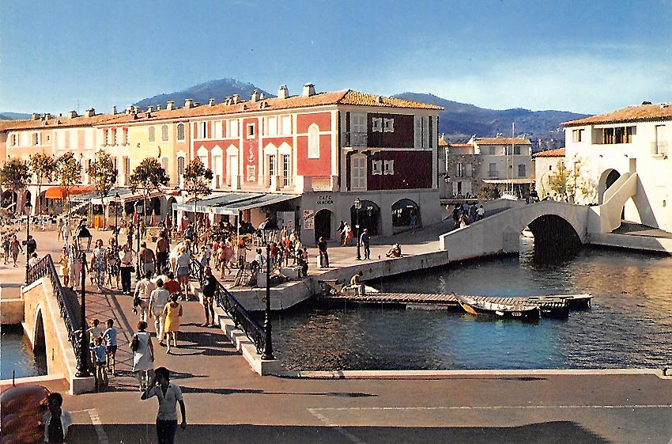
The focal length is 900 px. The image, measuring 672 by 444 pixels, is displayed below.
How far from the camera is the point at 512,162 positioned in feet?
231

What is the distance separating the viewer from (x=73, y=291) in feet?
61.2

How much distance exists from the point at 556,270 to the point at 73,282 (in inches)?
716

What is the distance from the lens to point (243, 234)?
29906 mm

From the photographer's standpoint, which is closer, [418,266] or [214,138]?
[418,266]

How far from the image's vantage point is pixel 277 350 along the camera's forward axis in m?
18.8

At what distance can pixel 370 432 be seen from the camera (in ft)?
31.4

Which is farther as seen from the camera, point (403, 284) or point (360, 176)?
point (360, 176)

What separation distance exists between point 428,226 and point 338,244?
5032 mm

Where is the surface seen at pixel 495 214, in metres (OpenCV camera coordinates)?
(6.28, -0.28, 35.62)

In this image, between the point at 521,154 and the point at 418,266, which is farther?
the point at 521,154

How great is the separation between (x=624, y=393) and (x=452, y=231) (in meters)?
21.4

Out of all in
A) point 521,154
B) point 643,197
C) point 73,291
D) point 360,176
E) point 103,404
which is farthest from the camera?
point 521,154

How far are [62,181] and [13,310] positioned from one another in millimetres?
14593

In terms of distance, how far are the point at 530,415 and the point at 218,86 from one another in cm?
1896

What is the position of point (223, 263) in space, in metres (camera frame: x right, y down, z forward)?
(-2.93, 1.09, 23.50)

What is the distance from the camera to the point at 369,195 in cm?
3338

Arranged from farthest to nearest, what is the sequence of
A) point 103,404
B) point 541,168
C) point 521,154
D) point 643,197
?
point 521,154, point 541,168, point 643,197, point 103,404

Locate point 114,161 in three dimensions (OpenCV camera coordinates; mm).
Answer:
(-9851, -2704, 40156)

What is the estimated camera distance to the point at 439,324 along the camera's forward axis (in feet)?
72.0

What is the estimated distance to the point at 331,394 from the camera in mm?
11219

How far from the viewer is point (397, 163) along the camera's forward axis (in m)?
34.4

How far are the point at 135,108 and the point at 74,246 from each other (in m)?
22.9
